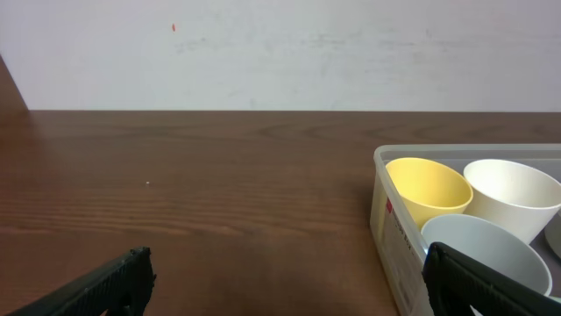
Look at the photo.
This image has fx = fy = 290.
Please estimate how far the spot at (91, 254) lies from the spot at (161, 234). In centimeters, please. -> 7.0 centimeters.
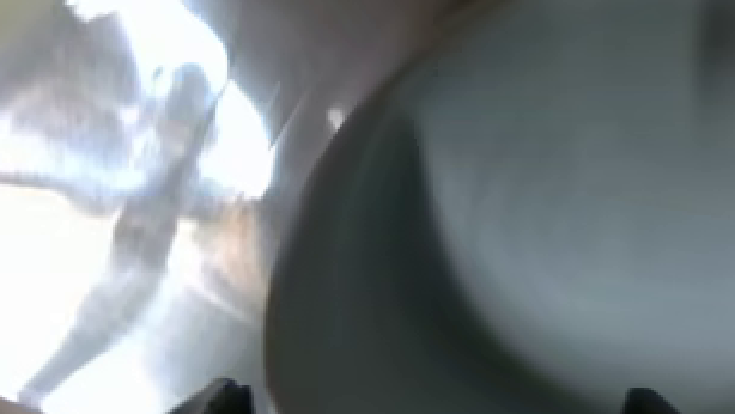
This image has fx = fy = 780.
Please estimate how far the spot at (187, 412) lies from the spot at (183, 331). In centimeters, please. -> 8.3 centimeters.
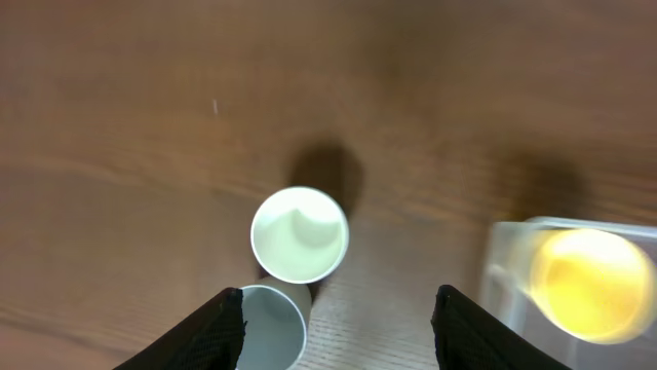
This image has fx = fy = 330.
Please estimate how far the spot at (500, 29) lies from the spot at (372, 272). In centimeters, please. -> 26.1 centimeters.
